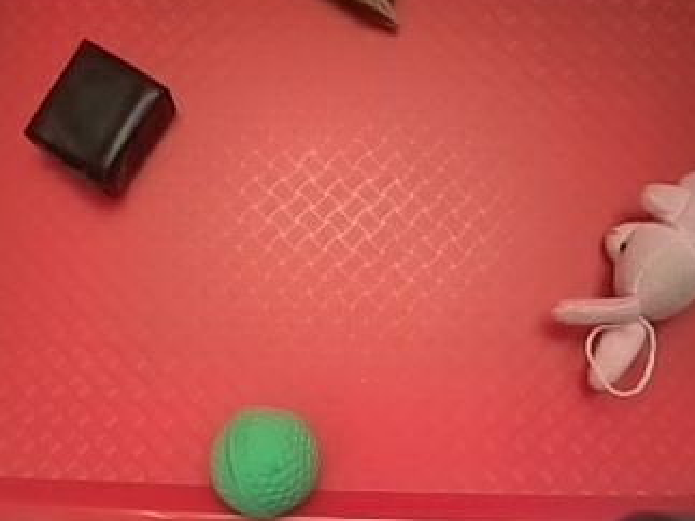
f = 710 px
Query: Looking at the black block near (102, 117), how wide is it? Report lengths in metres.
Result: About 0.046 m, judging by the image.
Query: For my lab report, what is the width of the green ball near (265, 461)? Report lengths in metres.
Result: Probably around 0.040 m.
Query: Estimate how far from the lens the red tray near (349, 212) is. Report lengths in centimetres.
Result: It's 30.1 cm away.
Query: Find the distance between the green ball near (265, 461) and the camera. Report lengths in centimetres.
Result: That's 26.2 cm.
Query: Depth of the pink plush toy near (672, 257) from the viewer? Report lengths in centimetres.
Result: Approximately 27.4 cm.
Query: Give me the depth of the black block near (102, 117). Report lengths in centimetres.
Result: Roughly 28.3 cm.
